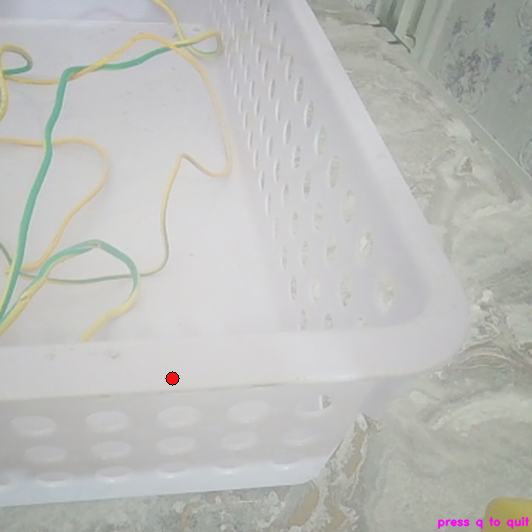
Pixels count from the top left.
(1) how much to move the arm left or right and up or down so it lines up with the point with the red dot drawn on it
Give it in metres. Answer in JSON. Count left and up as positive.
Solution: {"left_m": 0.006, "up_m": 0.020}
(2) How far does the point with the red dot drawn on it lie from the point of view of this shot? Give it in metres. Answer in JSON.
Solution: {"value_m": 0.100}
